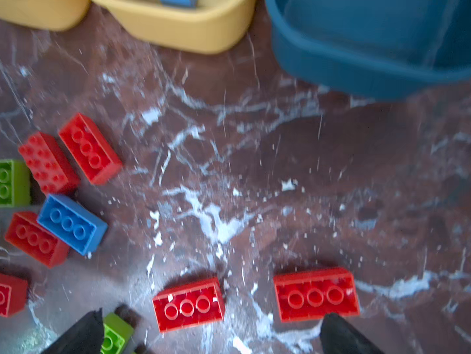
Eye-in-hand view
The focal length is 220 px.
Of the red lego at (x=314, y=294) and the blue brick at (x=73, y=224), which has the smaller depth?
the red lego
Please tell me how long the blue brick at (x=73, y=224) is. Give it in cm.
7.1 cm
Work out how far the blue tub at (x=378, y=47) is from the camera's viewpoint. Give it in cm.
19.8 cm
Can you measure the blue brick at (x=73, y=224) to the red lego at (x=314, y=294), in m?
0.240 m
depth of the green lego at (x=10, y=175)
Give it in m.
0.248 m
